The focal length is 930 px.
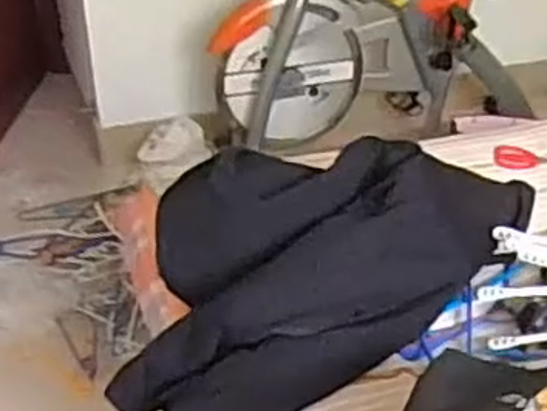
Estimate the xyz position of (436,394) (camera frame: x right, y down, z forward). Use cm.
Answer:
(19.4, 22.5, 108.2)

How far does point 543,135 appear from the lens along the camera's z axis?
2.03 meters

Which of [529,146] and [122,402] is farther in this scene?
[529,146]

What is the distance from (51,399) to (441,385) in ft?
3.81

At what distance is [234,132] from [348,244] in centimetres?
146.8

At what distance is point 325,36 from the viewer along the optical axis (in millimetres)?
2696

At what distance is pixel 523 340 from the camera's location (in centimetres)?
139.7

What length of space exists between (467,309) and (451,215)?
0.17 m

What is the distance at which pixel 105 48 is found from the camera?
2872 millimetres

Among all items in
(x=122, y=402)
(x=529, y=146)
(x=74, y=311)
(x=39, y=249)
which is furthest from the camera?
(x=39, y=249)

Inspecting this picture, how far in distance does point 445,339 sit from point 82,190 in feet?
5.12

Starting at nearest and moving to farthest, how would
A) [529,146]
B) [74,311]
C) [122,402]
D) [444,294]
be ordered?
[122,402], [444,294], [529,146], [74,311]

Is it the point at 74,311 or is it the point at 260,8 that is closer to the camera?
the point at 74,311

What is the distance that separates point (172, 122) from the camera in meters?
2.86

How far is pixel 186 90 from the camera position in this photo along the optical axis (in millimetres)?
2962

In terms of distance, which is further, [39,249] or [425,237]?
[39,249]

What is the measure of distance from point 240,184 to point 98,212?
1.20 m

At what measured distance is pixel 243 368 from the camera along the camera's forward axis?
4.254 feet

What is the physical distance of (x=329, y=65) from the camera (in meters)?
2.74

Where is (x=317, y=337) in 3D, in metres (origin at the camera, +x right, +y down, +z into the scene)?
(0.064, 0.191, 1.325)

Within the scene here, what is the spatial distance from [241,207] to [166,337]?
227 millimetres

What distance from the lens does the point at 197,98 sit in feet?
9.71

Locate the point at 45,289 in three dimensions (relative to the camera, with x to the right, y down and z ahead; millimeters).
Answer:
(-557, 207, 2279)
